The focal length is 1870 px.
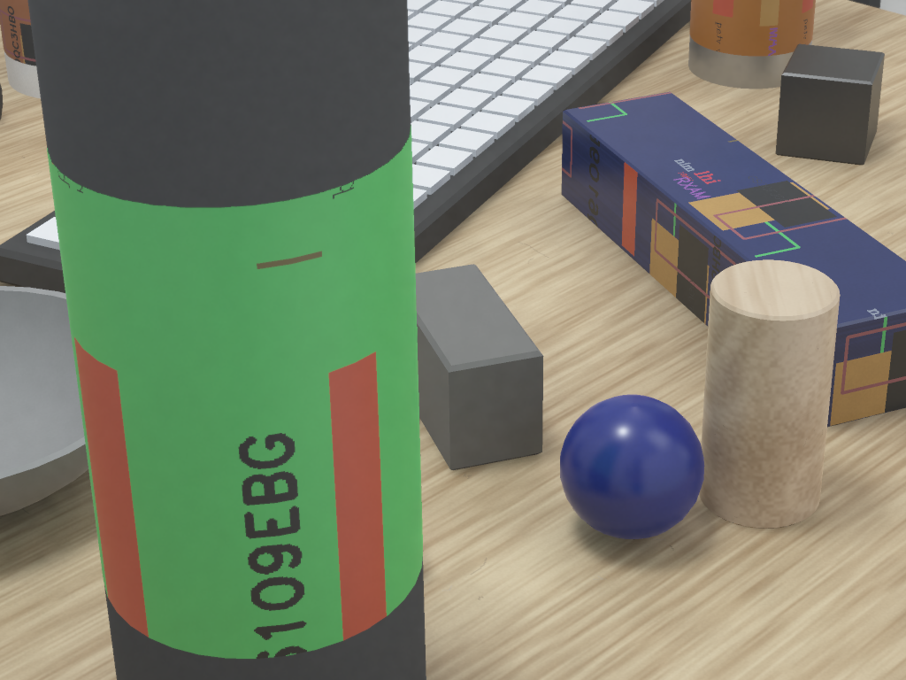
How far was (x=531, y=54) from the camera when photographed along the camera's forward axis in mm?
805

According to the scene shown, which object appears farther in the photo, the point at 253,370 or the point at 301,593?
the point at 301,593

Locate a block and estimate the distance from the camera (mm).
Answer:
(475, 371), 537 mm

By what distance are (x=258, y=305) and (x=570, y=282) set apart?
295 mm

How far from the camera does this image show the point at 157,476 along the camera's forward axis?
39.5cm

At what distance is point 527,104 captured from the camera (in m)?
0.755

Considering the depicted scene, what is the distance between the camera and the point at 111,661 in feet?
1.565

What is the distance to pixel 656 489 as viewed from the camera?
497 mm

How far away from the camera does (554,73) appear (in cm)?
78.5

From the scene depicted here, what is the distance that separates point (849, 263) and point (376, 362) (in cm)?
24.0

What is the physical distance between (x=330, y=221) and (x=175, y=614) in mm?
101

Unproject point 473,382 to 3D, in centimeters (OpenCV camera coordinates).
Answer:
(0.6, 1.2, 53.8)

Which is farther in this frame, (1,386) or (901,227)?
(901,227)

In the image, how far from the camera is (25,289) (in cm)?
59.0

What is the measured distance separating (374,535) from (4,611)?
0.440 ft

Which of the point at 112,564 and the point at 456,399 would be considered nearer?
the point at 112,564

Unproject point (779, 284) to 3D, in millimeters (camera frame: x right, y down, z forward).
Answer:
(88, -15, 506)

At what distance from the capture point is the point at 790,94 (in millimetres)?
735
